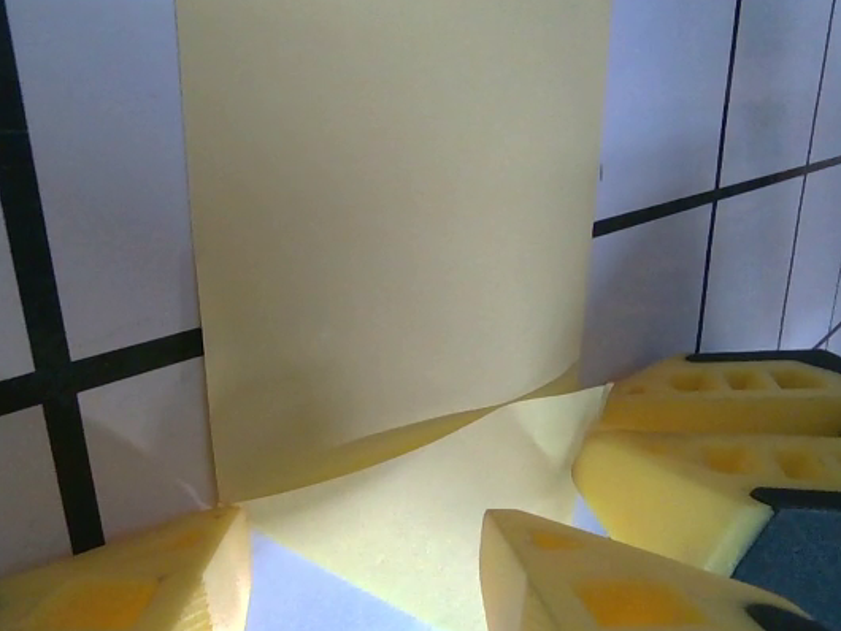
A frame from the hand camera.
(1) Find how much the curled sheet at <392, 84> is above or below the end effector axis, per the wrist camera. Answer in cm. Roughly is fine. Say it as you would aloud.
Solution: six centimetres up
(2) Estimate how far from the lens the curled sheet at <392, 84> is. Answer in cm. Roughly is fine. Say it as you would aloud.
Solution: ten centimetres
